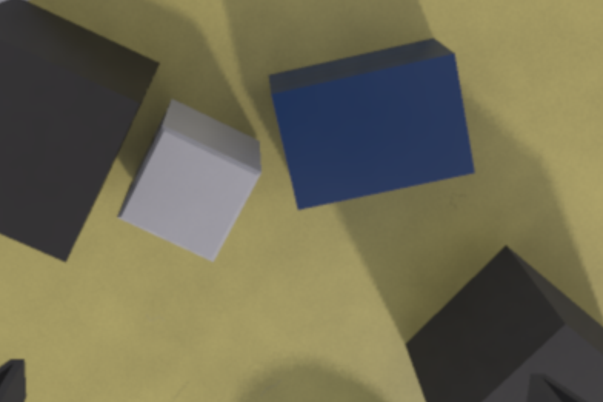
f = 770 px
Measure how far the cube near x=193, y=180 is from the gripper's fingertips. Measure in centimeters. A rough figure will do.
about 6 cm
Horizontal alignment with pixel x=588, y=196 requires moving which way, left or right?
right
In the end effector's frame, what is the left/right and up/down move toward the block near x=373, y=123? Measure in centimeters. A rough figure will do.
right: 3 cm, up: 3 cm
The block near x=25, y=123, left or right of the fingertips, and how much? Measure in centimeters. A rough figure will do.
left: 6 cm
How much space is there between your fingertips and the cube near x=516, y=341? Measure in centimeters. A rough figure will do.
about 8 cm
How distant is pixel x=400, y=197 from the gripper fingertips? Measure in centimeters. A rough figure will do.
about 9 cm
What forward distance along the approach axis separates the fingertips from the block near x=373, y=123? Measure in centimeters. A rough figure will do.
about 6 cm
